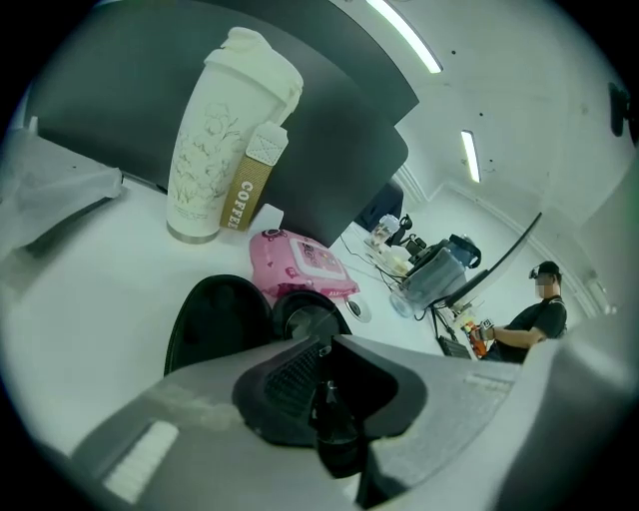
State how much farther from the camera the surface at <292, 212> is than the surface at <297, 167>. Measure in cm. 4.1 centimetres more distance.
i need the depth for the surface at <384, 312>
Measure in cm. It's 31.3 centimetres away.
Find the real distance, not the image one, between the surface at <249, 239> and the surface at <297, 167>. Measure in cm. ~11.9 centimetres
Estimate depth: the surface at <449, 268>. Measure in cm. Roughly 29.1 centimetres from the viewpoint.
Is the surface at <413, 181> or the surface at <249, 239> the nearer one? The surface at <249, 239> is closer.
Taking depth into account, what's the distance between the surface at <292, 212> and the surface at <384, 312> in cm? I'd say 28.4 centimetres.
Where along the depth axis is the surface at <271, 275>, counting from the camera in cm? Approximately 15.3 centimetres.
